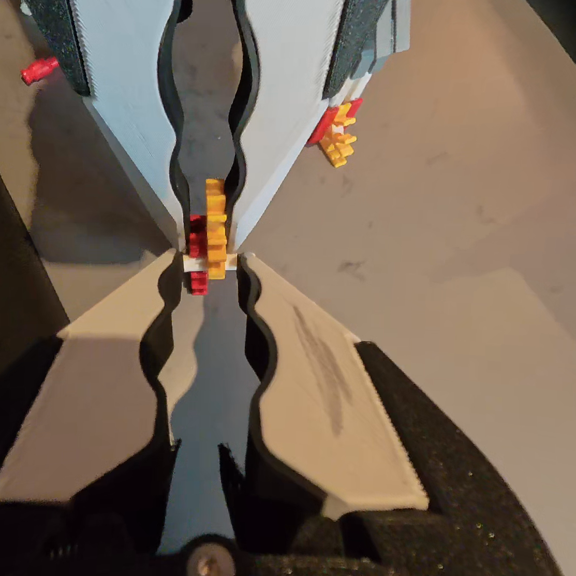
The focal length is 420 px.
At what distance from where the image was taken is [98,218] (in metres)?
0.164

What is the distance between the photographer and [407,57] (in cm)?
24.0

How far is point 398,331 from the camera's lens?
18.6 cm

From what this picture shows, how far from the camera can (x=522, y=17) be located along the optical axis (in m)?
0.273

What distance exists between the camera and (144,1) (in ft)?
0.309

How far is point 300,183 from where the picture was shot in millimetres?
197

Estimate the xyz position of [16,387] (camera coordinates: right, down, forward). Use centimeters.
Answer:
(-5.3, 1.9, 7.3)

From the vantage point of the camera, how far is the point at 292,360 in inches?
3.58

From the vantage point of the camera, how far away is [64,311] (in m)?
0.146

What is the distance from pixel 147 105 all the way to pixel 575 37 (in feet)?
0.906

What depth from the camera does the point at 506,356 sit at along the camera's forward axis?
0.643 ft

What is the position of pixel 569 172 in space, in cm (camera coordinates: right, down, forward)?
(13.6, -5.8, 24.1)

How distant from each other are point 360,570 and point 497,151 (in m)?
0.228

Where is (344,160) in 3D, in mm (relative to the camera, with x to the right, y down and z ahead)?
(23, -59, 205)
